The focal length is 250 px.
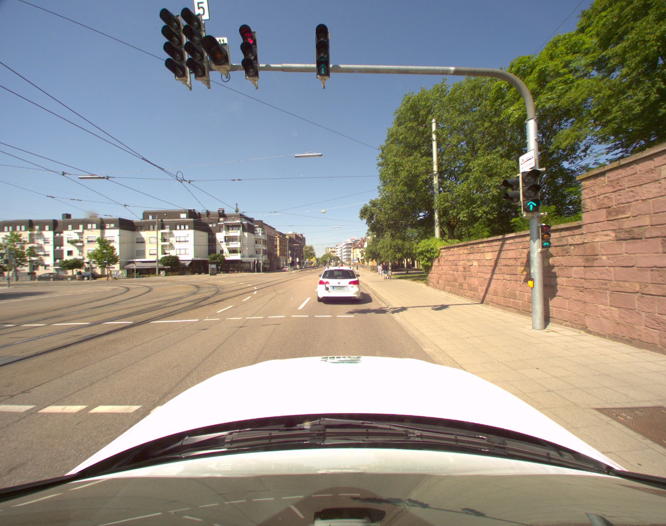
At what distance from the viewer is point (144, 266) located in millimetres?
53061

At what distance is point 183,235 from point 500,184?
63439 mm

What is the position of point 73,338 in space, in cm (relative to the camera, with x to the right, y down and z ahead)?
(-615, 176, 579)

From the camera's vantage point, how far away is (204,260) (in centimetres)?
6036

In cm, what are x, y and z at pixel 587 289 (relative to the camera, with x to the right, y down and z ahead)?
(465, 52, 464)

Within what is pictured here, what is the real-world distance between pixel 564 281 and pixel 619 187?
1.94 m

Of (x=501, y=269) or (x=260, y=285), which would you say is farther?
(x=260, y=285)

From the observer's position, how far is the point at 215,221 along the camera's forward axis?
62.0 m

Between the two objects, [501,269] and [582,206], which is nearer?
[582,206]

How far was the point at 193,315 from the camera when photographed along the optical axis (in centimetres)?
815

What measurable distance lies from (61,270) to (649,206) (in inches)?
3164

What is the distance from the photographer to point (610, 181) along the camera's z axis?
4.21m

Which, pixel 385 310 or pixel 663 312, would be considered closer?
pixel 663 312

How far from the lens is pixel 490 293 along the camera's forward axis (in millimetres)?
7768

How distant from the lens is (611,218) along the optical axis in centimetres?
419

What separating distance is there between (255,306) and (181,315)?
238 cm

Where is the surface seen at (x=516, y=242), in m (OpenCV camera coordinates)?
(3.94, -0.41, 5.49)

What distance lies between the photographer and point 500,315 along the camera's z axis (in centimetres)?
643

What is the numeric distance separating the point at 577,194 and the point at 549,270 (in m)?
1.66

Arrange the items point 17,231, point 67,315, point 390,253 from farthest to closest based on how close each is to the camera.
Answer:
point 17,231 > point 390,253 > point 67,315

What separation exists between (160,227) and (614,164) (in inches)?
2694

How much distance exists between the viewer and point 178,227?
56027mm

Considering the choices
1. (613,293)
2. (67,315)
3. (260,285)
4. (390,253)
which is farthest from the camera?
(390,253)
